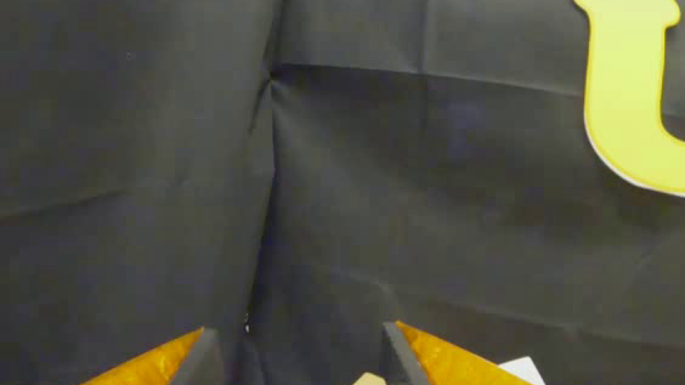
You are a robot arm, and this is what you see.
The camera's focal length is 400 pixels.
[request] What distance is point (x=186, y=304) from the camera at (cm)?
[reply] ~65.9 centimetres.
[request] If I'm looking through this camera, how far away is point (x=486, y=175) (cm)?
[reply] ~54.8 centimetres.
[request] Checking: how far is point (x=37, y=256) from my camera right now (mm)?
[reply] ~437 millimetres.
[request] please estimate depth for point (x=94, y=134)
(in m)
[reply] ~0.461 metres.
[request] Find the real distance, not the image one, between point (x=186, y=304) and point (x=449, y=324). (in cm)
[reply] ~48.0 centimetres.
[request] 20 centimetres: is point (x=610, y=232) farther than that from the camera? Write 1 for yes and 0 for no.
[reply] 1
